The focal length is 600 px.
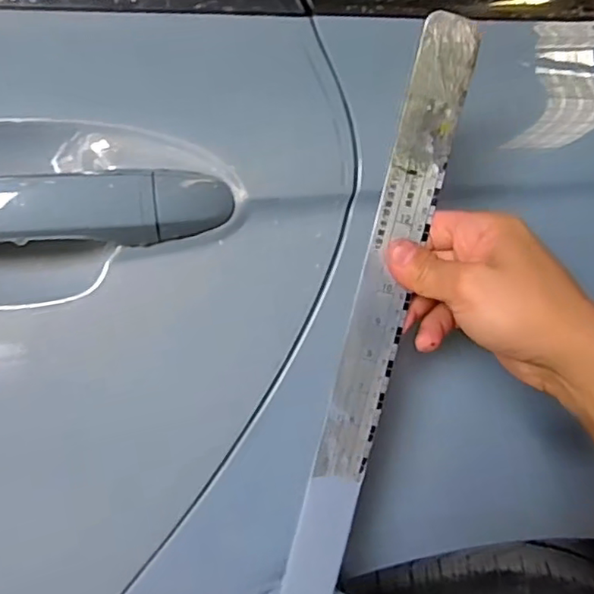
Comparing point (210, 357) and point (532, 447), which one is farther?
point (210, 357)

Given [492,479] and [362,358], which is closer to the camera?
[362,358]

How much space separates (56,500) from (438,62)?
1.157 m

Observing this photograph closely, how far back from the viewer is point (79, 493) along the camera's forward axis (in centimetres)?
121.1

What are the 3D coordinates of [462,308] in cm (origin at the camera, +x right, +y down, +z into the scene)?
(8.3, 0.6, 30.0)

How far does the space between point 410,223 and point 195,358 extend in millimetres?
944

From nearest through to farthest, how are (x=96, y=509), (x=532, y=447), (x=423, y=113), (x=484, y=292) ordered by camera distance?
(x=484, y=292) → (x=423, y=113) → (x=532, y=447) → (x=96, y=509)

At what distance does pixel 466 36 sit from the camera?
32.1 centimetres

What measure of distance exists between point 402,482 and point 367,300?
0.166 m

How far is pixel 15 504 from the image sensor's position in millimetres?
1186

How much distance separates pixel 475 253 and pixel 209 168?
0.172m

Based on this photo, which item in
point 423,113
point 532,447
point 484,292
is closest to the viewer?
point 484,292

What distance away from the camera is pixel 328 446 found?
34.9 centimetres

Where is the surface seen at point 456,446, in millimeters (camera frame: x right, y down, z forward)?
(115, 108, 433)

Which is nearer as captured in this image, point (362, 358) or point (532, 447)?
point (362, 358)

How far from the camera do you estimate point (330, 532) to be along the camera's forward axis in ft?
1.180

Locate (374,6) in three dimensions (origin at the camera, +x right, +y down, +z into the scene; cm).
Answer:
(5.8, -21.6, 44.8)

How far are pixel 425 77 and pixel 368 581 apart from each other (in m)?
0.425

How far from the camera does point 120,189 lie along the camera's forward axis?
1.133ft

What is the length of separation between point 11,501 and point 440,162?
118.6cm

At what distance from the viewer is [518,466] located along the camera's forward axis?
1.432 feet

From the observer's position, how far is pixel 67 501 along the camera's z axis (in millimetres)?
1186

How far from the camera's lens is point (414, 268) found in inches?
12.70
